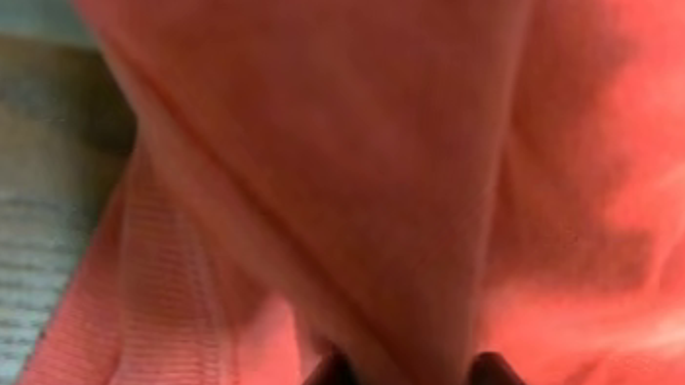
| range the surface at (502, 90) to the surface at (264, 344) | 66 mm |
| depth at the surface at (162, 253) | 119 mm |
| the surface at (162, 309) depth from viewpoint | 120 mm |
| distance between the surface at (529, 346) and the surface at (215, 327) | 64 mm |
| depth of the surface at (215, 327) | 120 mm |
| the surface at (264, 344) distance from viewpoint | 121 mm |
